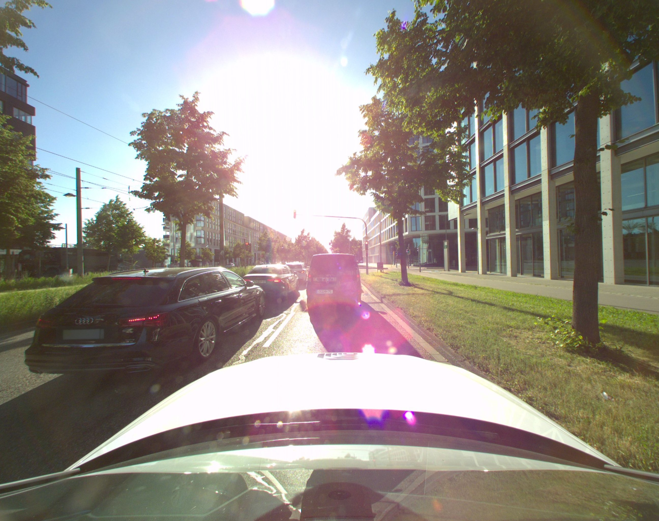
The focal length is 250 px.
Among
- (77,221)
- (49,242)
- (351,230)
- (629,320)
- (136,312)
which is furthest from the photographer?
(351,230)

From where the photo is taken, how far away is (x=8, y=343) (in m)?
4.81

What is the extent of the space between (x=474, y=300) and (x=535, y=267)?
3157cm

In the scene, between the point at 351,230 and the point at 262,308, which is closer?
the point at 262,308

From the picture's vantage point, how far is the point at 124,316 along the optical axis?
9.74ft

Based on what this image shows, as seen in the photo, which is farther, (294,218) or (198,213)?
(294,218)

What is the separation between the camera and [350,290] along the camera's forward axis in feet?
24.9

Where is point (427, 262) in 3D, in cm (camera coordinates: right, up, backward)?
(2003, -77, -5296)

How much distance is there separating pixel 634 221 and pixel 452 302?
14244 millimetres

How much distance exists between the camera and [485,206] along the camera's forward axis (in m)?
24.5

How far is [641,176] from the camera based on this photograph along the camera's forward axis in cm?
1305

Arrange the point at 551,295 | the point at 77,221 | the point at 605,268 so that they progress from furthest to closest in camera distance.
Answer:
the point at 77,221
the point at 605,268
the point at 551,295

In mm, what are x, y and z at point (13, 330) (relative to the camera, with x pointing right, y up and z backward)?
(-7252, -1587, -5583)

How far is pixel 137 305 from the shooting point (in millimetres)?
3170

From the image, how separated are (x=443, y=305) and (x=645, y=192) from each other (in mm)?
15181

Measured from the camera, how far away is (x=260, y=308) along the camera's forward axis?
6.59 metres

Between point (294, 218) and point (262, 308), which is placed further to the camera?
point (294, 218)

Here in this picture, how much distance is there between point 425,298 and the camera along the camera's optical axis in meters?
8.60

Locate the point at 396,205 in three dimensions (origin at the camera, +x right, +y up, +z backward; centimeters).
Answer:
(323, 276, -1280)

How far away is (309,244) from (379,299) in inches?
2370

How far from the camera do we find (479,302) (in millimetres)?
8009

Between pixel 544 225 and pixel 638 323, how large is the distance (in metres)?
14.7

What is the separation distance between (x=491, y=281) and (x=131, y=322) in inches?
763
